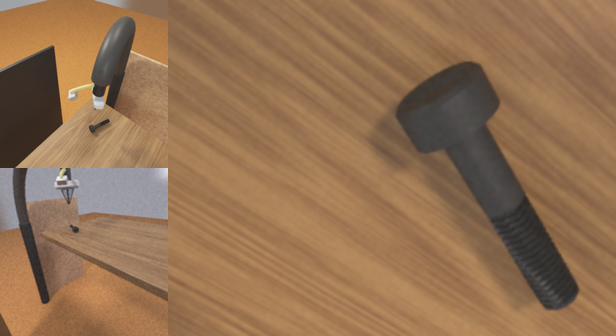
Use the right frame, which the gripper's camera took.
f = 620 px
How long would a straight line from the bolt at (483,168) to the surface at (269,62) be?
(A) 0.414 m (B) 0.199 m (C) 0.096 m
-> C
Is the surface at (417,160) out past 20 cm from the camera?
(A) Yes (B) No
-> A
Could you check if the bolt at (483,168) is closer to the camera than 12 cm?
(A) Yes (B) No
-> B
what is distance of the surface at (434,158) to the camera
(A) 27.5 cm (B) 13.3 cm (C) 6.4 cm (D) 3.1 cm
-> A
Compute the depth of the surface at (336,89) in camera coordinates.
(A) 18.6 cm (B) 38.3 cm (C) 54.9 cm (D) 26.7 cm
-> D
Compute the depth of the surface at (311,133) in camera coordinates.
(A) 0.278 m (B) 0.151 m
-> A
